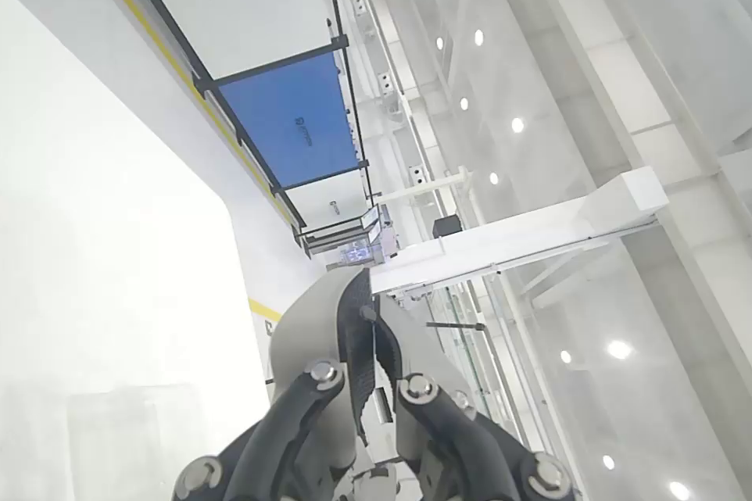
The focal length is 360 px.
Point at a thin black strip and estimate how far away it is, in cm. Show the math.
Position in the image: (337, 43)
Opposite edges: (219, 85), (348, 40)
Size in pixels = √((348 - 219)² + (85 - 40)²) = 137 px
True size ≈ 92.3 cm
Distance = focal length × true size / size in pixels = 360 × 92.3 / 137 = 242.5 cm
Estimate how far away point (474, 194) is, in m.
4.804
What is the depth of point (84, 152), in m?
0.357
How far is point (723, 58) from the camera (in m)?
2.111
